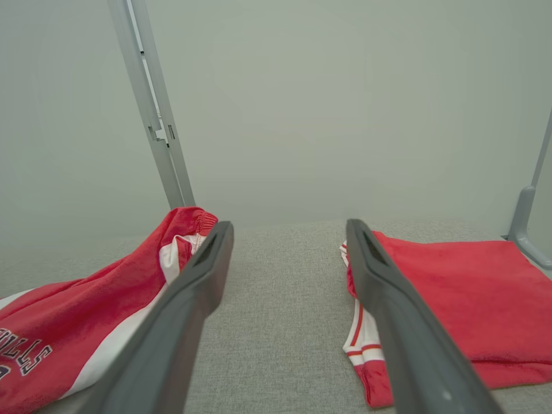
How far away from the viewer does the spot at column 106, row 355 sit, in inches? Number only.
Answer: 9.2
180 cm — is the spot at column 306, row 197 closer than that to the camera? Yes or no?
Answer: yes
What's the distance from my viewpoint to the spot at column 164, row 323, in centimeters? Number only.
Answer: 6.8
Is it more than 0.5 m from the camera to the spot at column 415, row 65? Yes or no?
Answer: yes
